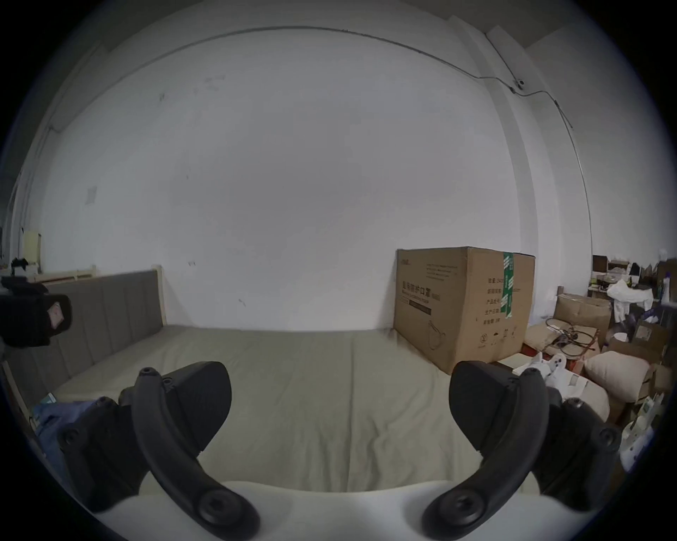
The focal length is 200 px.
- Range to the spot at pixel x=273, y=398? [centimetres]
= 51.2
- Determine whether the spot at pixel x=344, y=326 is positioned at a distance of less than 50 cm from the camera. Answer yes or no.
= no
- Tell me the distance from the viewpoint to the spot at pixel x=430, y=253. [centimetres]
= 84.7
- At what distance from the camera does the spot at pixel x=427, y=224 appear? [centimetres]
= 120.4
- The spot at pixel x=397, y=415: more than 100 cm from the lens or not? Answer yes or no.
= no
